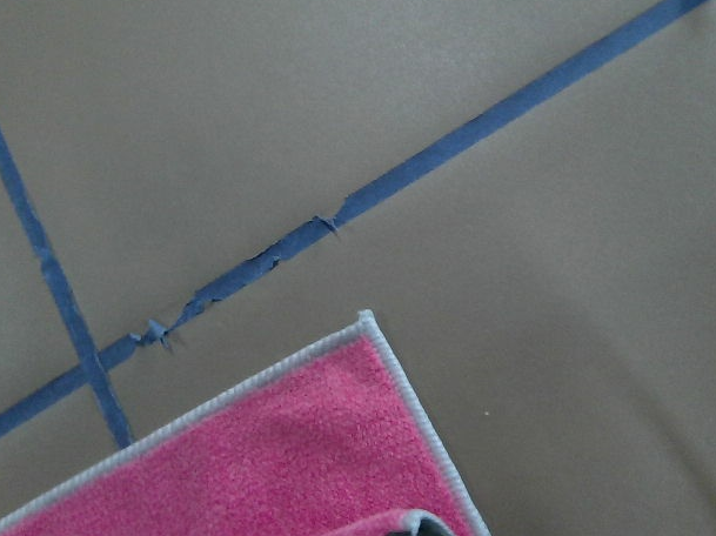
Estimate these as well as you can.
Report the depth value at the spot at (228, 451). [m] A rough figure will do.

0.23 m.

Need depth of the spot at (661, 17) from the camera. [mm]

223 mm.

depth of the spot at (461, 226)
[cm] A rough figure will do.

23 cm.

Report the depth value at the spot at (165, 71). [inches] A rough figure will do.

11 in.

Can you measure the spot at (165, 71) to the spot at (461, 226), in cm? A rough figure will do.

17 cm.

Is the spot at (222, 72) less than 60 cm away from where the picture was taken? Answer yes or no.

Yes.

